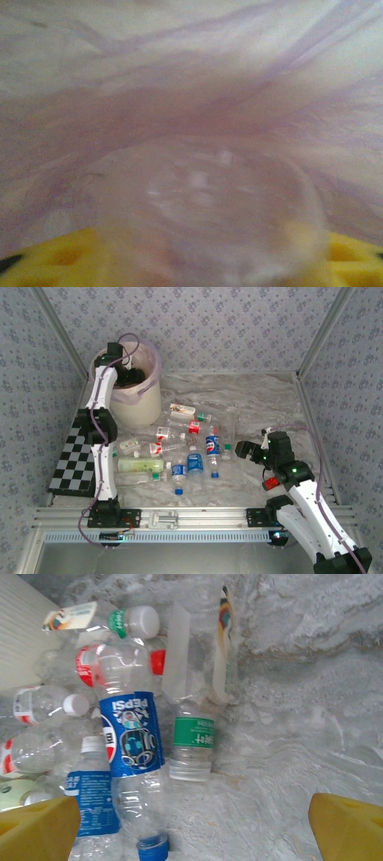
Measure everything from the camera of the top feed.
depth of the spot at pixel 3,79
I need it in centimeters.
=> 18.5 cm.
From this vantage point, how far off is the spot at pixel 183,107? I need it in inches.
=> 6.2 in.
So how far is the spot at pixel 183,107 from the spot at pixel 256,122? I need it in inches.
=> 2.1 in.
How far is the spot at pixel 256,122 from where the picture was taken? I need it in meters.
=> 0.170 m.
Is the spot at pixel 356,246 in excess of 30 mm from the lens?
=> Yes.
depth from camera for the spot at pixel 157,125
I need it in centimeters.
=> 15.5 cm.
